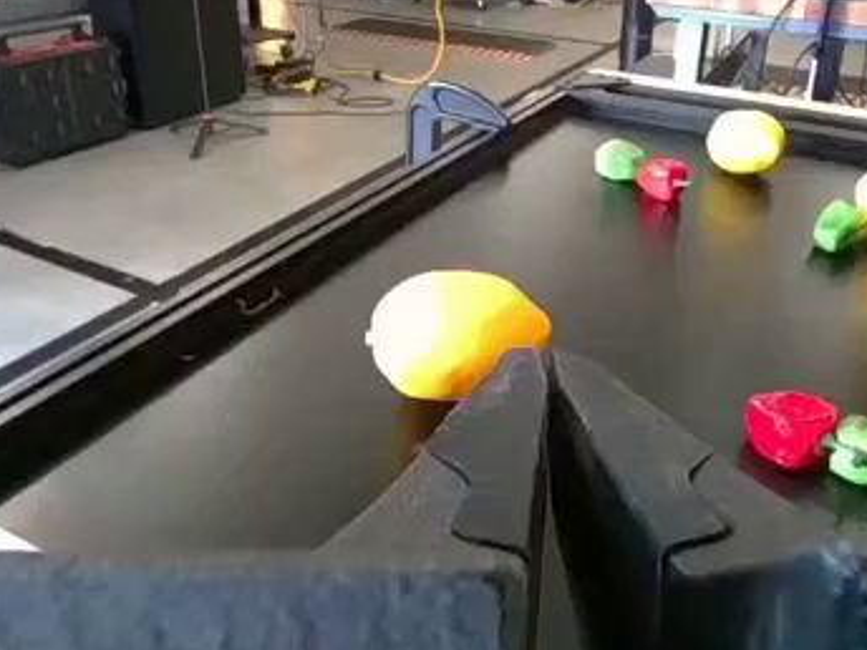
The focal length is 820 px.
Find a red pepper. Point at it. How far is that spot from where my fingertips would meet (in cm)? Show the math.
Where the fingertips would meet: at (552, 392), depth ≈ 11.0 cm
Red pepper: at (792, 419), depth ≈ 33.0 cm
Ahead = object depth - fingertip depth = 33.0 - 11.0 = 22.0 cm
Right of the fingertips ≈ 11.8 cm
Down from the fingertips ≈ 5.0 cm
Straight-line distance = √(ahead² + right² + down²) = √(22.0² + 11.8² + 5.0²) = 25.5 cm
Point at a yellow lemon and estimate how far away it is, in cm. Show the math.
Pixel: (452, 318)
Edge pixels: (382, 369), (518, 287)
Size in pixels = √((518 - 382)² + (369 - 287)²) = 159 px
Actual size ≈ 7.0 cm
Distance from the camera = focal length × actual size / size in pixels = 820 × 7.0 / 159 = 36.1 cm
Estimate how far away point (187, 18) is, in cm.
337.3
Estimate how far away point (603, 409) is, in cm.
8.5
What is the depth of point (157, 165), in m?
2.987
